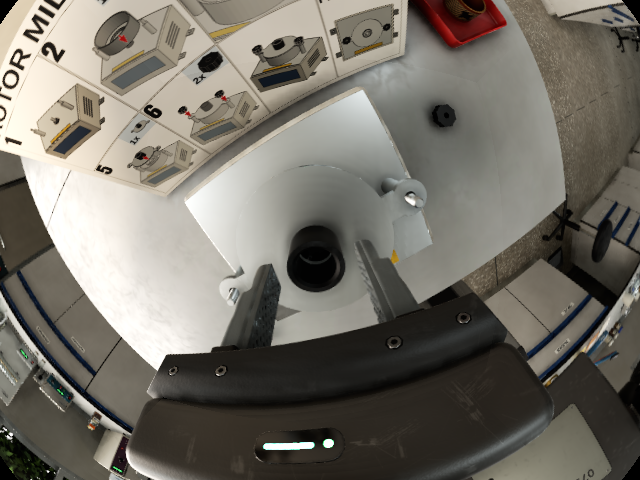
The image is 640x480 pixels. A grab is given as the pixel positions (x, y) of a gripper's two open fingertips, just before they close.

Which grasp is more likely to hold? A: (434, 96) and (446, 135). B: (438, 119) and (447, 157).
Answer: A

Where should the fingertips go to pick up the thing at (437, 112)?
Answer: [[435, 98], [444, 133]]

